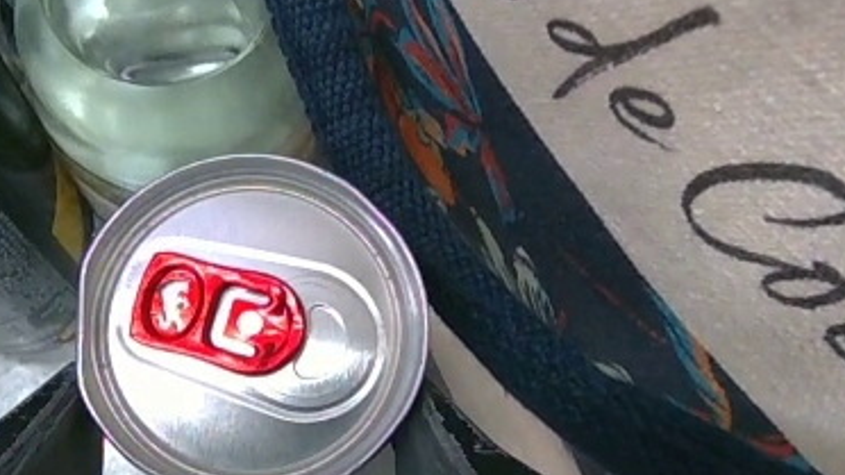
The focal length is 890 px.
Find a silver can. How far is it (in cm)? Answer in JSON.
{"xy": [253, 301], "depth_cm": 12.9}
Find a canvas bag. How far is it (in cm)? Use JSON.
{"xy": [675, 42], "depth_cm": 9.2}
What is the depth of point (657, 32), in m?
0.094
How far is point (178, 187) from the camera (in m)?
0.133
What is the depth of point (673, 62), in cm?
9.5
